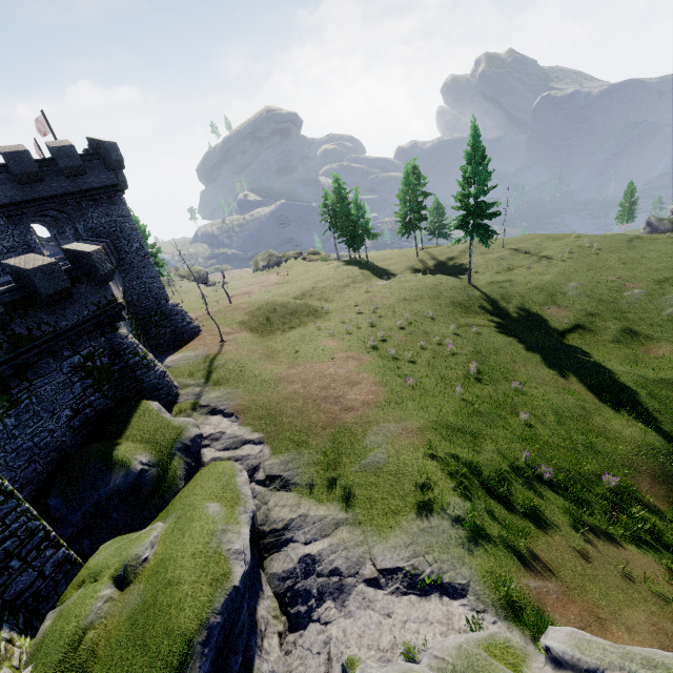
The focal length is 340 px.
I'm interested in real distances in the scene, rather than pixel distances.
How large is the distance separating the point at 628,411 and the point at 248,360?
24420mm

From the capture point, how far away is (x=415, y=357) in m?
24.5

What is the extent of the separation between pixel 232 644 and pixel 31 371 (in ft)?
48.3

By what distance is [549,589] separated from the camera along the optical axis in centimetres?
981

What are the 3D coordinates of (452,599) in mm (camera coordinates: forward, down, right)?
(9195, 7198, 3175)

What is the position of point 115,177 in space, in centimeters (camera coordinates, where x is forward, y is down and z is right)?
(2470, -1170, -1625)

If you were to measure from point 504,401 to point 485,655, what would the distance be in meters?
17.0

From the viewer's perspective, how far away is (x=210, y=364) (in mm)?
24391

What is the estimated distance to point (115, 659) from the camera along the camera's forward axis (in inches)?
337

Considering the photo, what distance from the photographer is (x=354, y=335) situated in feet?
90.6

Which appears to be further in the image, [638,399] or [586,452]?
[638,399]

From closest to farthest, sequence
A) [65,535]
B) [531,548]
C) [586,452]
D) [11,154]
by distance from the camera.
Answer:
[531,548], [65,535], [586,452], [11,154]

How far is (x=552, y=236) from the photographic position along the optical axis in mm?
48156

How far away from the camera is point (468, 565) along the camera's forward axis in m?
9.88

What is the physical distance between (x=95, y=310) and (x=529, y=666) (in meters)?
21.4

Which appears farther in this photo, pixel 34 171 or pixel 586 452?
pixel 34 171

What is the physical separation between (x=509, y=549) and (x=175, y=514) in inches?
483

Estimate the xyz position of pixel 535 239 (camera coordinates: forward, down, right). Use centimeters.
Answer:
(4906, -1418, 2905)

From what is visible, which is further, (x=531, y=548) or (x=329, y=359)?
(x=329, y=359)

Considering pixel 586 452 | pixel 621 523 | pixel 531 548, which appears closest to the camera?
pixel 531 548

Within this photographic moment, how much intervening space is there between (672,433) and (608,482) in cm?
738

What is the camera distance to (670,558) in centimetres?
1242

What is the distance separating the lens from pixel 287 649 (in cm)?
1102
